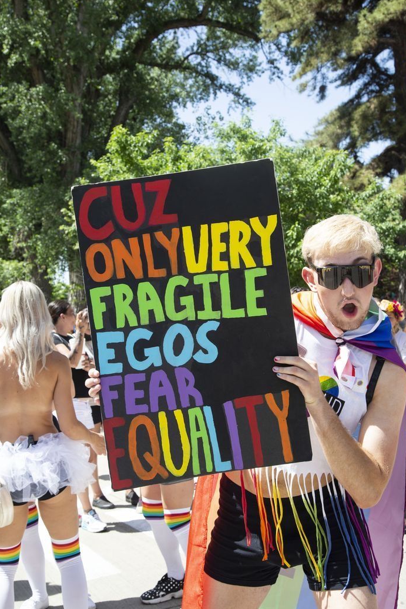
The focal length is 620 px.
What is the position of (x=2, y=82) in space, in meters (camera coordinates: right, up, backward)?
(-5.99, 6.62, -18.52)

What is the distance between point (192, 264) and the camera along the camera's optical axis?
189 cm

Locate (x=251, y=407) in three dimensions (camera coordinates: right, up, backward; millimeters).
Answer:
(147, -312, -1876)

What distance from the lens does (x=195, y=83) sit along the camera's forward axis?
2331 centimetres

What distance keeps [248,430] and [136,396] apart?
1.18ft

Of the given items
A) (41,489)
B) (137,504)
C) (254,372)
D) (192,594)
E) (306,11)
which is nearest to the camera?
(254,372)

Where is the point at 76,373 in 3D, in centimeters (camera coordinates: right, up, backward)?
(-114, -62, -560)

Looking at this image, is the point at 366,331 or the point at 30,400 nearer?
the point at 366,331

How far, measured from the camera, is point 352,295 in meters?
1.95

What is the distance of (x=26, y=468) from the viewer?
9.98 feet

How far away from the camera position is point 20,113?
707 inches

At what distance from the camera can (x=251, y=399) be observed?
1.87 m

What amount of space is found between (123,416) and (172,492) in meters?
2.04

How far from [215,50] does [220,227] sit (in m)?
22.6

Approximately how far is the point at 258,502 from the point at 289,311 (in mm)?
711

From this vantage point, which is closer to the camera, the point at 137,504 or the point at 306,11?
the point at 137,504

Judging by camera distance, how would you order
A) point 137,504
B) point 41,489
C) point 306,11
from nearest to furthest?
point 41,489
point 137,504
point 306,11

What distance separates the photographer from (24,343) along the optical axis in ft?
10.1

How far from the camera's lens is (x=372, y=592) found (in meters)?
1.97

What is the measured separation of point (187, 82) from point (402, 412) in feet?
77.1

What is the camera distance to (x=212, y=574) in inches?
85.2

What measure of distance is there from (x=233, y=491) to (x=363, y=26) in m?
17.2

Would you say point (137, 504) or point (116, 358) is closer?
point (116, 358)
